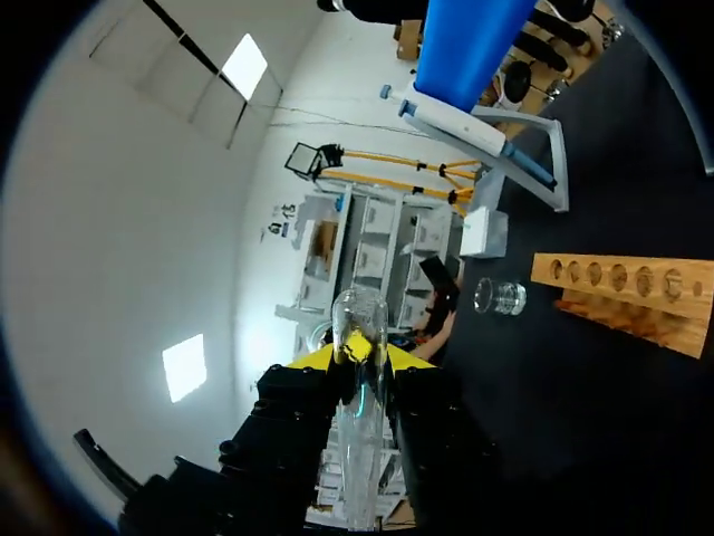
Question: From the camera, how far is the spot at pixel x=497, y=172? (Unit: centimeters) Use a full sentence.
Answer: Seen from the camera, the spot at pixel x=497, y=172 lies at a depth of 45.7 centimeters.

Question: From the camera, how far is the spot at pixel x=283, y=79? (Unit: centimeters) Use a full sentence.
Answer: Seen from the camera, the spot at pixel x=283, y=79 lies at a depth of 234.2 centimeters.

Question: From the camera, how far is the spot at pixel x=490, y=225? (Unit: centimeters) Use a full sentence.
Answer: Seen from the camera, the spot at pixel x=490, y=225 lies at a depth of 44.7 centimeters.

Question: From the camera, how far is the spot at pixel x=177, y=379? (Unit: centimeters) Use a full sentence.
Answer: Seen from the camera, the spot at pixel x=177, y=379 lies at a depth of 148.6 centimeters.

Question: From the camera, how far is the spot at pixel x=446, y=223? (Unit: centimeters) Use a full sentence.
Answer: Seen from the camera, the spot at pixel x=446, y=223 lies at a depth of 182.5 centimeters.

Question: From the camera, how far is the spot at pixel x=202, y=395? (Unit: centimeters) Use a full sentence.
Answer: Seen from the camera, the spot at pixel x=202, y=395 lies at a depth of 190.6 centimeters.

